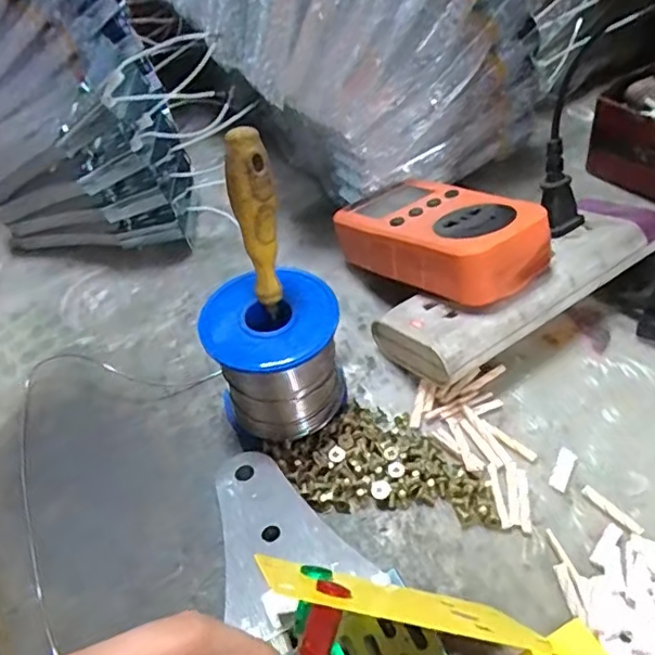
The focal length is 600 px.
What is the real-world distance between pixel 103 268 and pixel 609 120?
360mm

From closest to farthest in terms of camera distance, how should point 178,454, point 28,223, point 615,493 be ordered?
1. point 615,493
2. point 178,454
3. point 28,223

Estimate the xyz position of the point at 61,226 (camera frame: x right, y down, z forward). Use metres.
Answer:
(-0.181, -0.069, 0.410)

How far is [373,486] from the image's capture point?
0.280 metres

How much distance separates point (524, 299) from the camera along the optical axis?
1.013 ft

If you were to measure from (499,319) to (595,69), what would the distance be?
1.135ft

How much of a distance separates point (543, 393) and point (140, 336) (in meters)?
0.235

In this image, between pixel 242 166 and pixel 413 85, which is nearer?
pixel 242 166

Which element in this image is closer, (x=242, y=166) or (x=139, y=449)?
(x=242, y=166)

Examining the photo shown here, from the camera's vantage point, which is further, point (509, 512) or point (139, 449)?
point (139, 449)

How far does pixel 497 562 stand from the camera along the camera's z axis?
10.15 inches

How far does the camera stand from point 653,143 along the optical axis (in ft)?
1.297

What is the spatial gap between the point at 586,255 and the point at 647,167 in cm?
12.2

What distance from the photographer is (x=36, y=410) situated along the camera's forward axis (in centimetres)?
32.8

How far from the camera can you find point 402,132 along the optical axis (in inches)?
15.12

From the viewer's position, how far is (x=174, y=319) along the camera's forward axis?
1.229ft

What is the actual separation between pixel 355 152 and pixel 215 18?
125mm

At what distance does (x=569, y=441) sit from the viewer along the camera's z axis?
0.295 metres

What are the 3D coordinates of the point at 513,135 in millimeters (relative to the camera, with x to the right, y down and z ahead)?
(136, -141, 442)

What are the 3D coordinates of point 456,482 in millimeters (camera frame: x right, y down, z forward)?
(60, 72, 280)

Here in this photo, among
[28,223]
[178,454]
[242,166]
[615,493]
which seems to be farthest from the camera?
[28,223]

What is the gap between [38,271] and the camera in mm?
417

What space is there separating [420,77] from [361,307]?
0.481 ft
